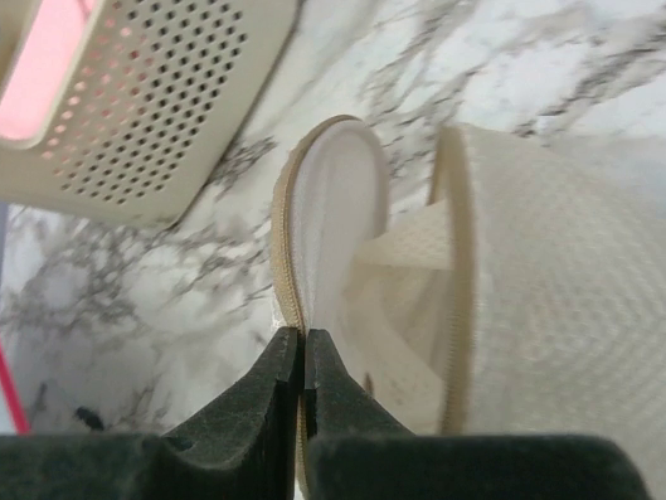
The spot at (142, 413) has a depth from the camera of 43.7 cm.
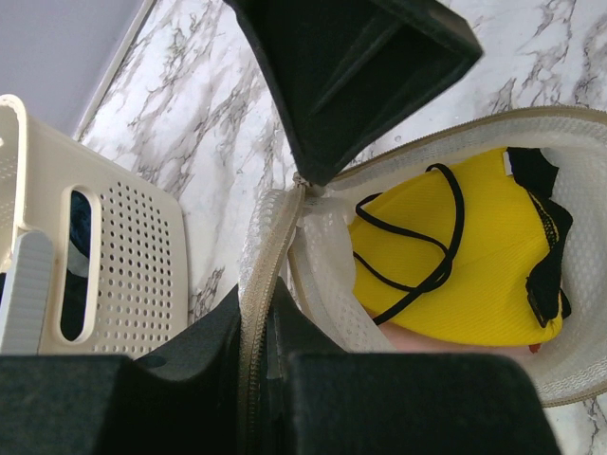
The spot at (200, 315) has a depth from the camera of 40.8 cm.
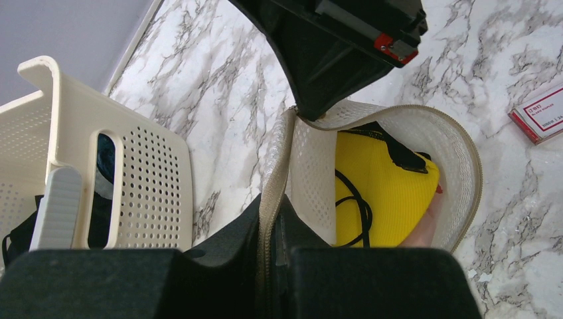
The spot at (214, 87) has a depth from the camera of 44.3 cm.
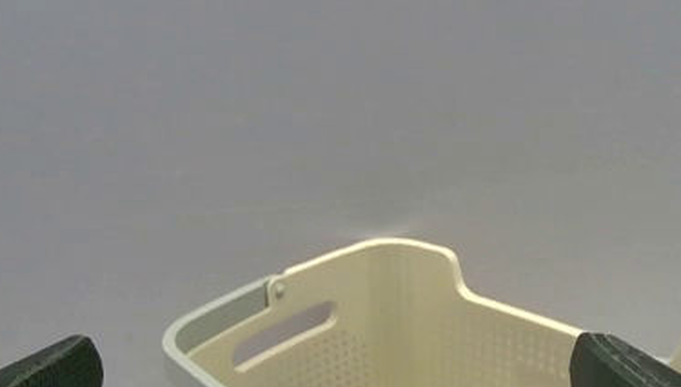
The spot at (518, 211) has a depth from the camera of 71.2 cm.
